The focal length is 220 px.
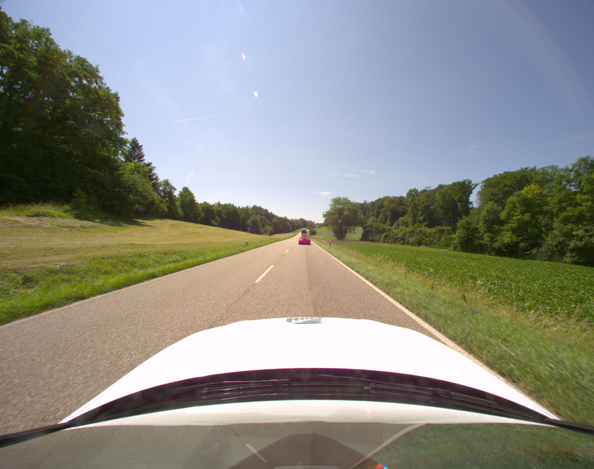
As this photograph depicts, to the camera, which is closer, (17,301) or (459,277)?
(17,301)

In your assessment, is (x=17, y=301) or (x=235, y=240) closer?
(x=17, y=301)

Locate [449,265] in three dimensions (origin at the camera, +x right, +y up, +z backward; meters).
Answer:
(14.91, -3.23, -22.30)

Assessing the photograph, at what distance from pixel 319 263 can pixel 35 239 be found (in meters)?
13.6

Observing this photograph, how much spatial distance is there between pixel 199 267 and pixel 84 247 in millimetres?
4852

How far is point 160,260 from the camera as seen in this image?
1156 centimetres

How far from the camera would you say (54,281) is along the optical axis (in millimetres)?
6451

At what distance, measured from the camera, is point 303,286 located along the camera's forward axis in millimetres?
6476

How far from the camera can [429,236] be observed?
237 feet

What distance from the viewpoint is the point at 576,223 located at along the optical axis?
36936 millimetres

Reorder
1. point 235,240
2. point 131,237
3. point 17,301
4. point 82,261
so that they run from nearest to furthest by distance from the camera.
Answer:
point 17,301, point 82,261, point 131,237, point 235,240

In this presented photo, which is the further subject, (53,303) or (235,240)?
(235,240)

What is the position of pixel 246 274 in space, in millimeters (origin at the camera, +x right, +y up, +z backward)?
(-2107, -1564, -8589)

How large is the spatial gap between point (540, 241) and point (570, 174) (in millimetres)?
12760

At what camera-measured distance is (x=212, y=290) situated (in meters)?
6.17

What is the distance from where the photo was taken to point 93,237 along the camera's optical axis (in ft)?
48.2

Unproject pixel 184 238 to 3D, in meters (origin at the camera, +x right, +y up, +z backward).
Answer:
(-13.74, -0.62, -26.13)

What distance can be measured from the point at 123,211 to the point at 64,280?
1405 inches

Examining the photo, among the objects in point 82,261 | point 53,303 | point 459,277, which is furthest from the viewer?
point 459,277

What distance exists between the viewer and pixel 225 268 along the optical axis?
1001 centimetres

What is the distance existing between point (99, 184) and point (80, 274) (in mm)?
36433

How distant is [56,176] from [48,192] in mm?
5077

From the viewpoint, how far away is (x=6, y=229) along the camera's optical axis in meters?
12.0
